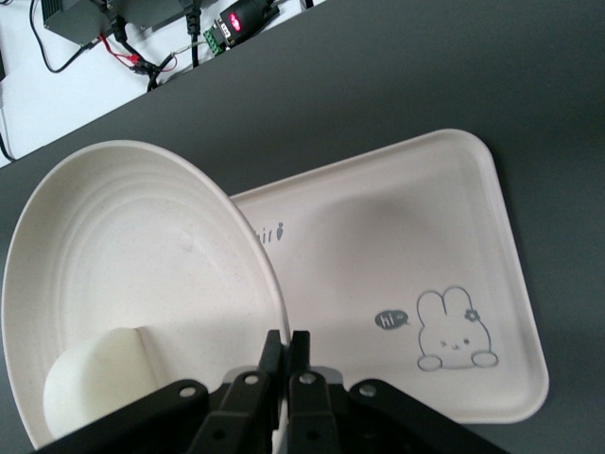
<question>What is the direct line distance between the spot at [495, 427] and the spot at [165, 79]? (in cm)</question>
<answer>47.1</answer>
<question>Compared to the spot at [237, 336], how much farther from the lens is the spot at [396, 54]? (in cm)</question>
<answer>12.5</answer>
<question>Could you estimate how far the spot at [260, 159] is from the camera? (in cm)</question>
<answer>36.3</answer>
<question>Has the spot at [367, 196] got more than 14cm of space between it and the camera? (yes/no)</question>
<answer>Yes.</answer>
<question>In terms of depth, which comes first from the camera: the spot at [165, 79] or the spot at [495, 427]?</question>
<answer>spot at [495, 427]</answer>
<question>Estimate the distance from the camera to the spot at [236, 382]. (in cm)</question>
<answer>11.9</answer>
